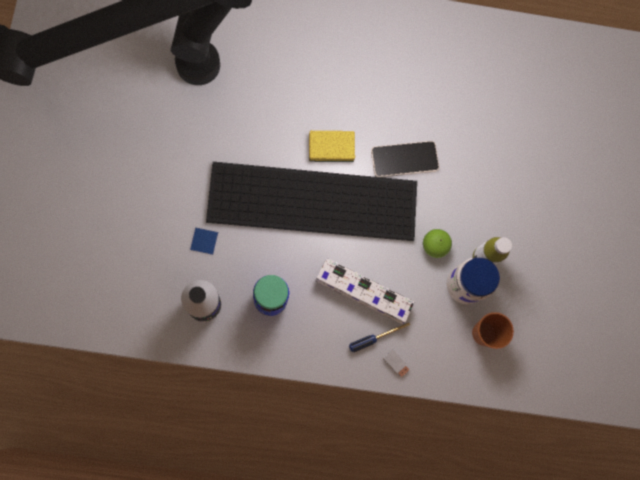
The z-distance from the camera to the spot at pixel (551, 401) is 1.50 m.
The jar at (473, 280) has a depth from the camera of 1.43 m.
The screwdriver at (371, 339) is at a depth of 1.48 m.
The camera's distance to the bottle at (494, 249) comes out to 1.44 m.
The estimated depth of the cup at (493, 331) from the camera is 1.52 m.
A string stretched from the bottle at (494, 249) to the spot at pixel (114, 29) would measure 0.81 m.
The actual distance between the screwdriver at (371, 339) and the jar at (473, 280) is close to 0.24 m.
